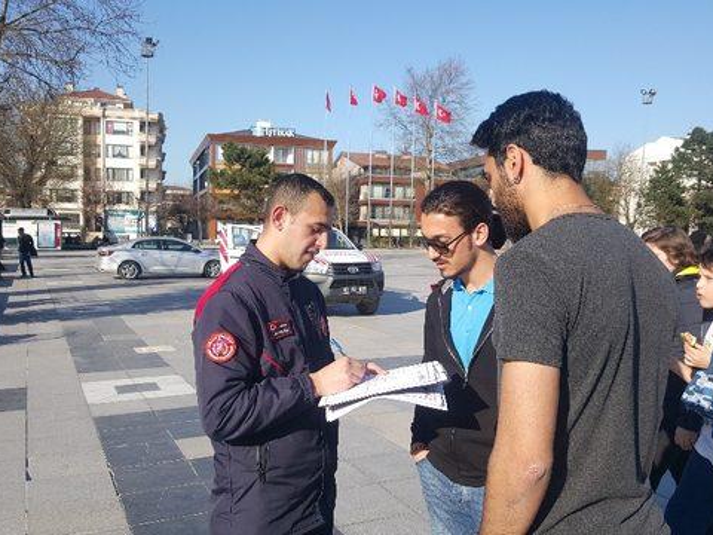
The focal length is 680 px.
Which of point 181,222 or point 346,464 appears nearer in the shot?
point 346,464

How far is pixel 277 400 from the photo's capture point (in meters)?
2.10

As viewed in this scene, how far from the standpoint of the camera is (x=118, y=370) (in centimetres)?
874

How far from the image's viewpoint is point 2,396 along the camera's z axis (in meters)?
7.43

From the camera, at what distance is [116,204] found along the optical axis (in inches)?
2895

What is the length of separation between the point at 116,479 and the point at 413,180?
65448mm

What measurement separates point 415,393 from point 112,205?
71.0 meters

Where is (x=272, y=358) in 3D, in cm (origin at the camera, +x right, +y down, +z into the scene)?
(-28, 30, 224)

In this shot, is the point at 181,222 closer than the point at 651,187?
No

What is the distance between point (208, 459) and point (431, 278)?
65.3 feet

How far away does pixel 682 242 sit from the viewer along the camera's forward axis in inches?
139

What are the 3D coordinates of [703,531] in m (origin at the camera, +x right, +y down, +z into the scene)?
(1.60, 1.22, 3.09)

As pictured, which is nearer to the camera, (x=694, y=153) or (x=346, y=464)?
(x=346, y=464)

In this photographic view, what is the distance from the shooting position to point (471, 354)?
96.2 inches

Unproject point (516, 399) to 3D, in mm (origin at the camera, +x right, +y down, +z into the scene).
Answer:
(346, 285, 1459)

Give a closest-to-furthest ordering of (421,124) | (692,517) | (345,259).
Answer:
(692,517), (345,259), (421,124)

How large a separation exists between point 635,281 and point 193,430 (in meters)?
5.20

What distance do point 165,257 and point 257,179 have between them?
32267 mm

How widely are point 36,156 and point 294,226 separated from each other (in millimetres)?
53351

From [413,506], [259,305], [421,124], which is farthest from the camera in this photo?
[421,124]

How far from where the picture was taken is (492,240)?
2759mm

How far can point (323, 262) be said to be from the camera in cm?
1332

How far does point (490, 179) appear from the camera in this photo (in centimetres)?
182
